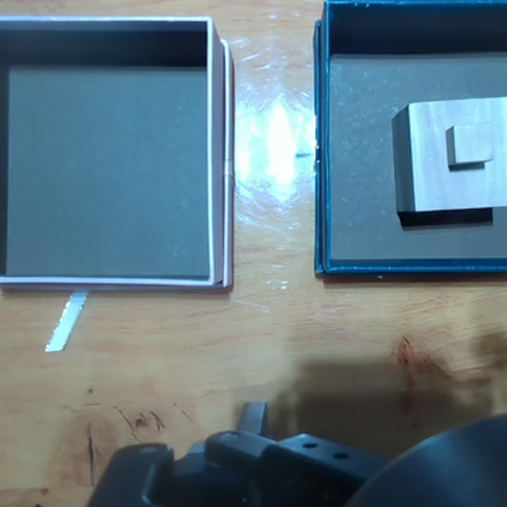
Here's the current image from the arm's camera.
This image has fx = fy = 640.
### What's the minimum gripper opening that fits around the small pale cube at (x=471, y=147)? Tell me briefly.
That'd be about 23 millimeters.

